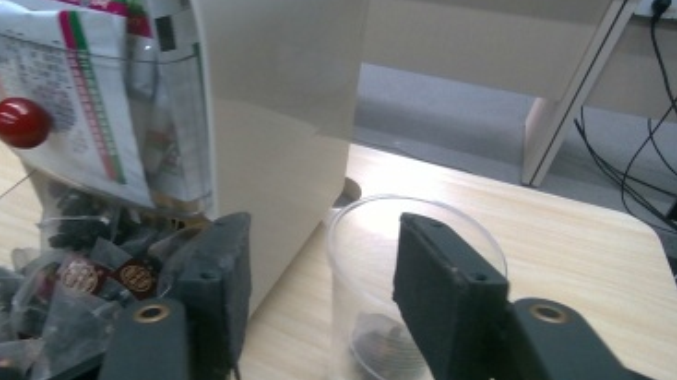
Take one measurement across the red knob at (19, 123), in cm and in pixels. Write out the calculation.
True span ≈ 1.6 cm
Opposite edges: (9, 145), (30, 102)
Span in pixels = sqrt((30 - 9)^2 + (145 - 102)^2) = 48 px
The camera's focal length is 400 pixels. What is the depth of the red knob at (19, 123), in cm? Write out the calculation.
Distance = focal length * true span / span in pixels = 400 * 1.6 / 48 = 13.3 cm
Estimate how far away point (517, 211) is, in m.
0.33
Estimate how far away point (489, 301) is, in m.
0.07
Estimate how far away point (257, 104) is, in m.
0.15
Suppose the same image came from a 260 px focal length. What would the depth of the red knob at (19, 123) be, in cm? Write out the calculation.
Distance = focal length * true span / span in pixels = 260 * 1.6 / 48 = 8.7 cm
